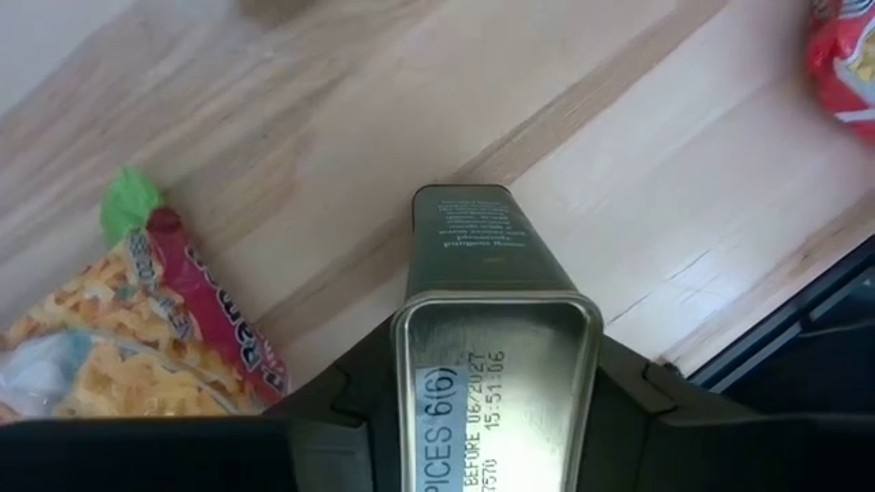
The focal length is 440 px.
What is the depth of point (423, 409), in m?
0.072
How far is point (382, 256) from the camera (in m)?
0.149
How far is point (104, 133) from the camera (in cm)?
12.0
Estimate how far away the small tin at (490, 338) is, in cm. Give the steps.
Actual span ≈ 3.2 cm
Endpoints: (394, 338), (599, 338)
Span in pixels = 599 − 394 = 205 px
Distance = focal length × actual span / span in pixels = 440 × 3.2 / 205 = 6.9 cm
